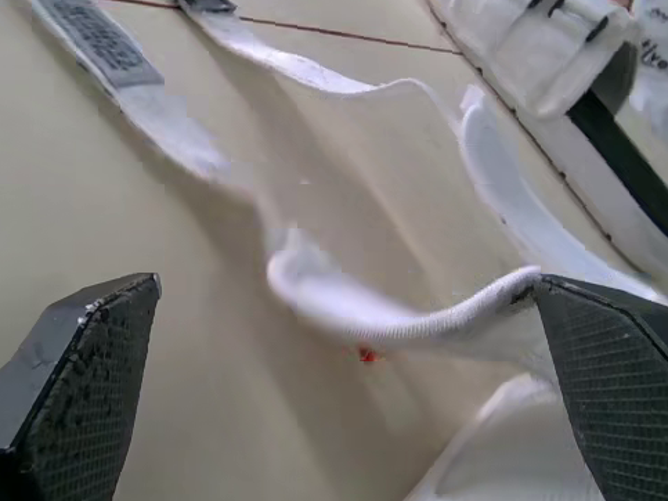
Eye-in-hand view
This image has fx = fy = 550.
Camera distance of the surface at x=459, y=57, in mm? approx. 347 mm
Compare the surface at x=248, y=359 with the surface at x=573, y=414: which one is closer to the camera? the surface at x=573, y=414
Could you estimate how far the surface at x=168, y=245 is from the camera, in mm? approx. 128 mm
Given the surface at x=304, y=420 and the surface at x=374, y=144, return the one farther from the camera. the surface at x=374, y=144
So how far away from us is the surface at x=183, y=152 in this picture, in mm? approx. 145 mm
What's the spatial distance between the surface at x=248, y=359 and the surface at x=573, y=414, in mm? approx. 68 mm
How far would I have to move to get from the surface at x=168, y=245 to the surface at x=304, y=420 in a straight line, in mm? approx. 52 mm
